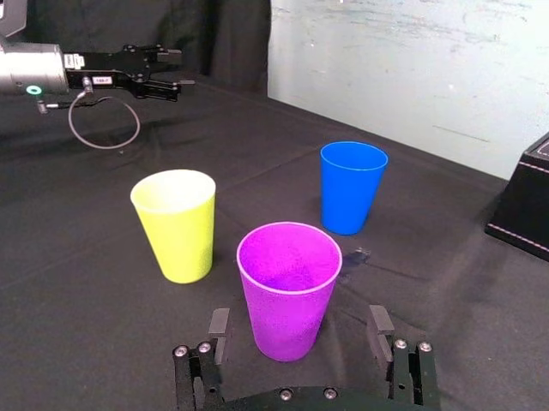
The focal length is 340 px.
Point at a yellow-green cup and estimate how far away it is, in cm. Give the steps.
Location: (174, 200)
Edge pixels: (173, 169), (173, 282)
Size in the image = 282 - 169 = 113 px
Real size ≈ 9.5 cm
Depth = focal length · real size / size in the image = 340 · 9.5 / 113 = 28.6 cm
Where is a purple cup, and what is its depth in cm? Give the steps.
Location: (288, 260)
Edge pixels: (257, 347), (301, 223)
Size in the image = √((301 - 257)² + (347 - 223)²) = 132 px
Real size ≈ 9.1 cm
Depth = focal length · real size / size in the image = 340 · 9.1 / 132 = 23.4 cm
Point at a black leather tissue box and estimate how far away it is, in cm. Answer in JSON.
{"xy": [519, 223], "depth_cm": 33.1}
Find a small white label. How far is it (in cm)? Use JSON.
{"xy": [98, 80], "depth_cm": 41.1}
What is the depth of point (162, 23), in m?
0.834
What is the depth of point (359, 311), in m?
0.270
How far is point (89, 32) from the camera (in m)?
0.771
